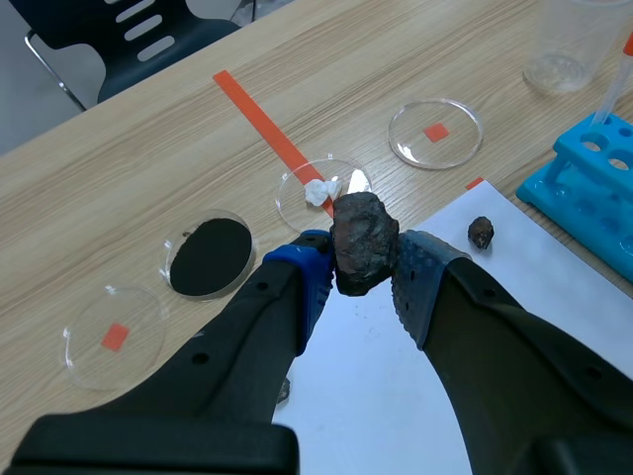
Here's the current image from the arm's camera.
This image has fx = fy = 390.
Estimate the distance from the camera to the dark lumpy mineral at (362, 242).
Answer:
It's roughly 135 mm from the lens.
Which would the camera see as farther away: point (462, 78) or the black-powder dish at (210, 256)?
Answer:
Point (462, 78), it's more distant.
Is point (451, 79) at a shallower depth than point (120, 357)? Yes or no?
Answer:
No.
Where along the depth axis is point (246, 152), counting from the camera?
Answer:
Somewhere near 407 mm.
Who's farther from the camera here, point (19, 346) or point (535, 394)?
Answer:
That's point (19, 346).
In three-dimensional space, how far apart are the black-powder dish at (210, 256) and the dark lumpy mineral at (362, 242)?
Answer:
It comes to 242 mm.
Depth estimate for point (442, 444), please.
Answer:
Approximately 257 mm.
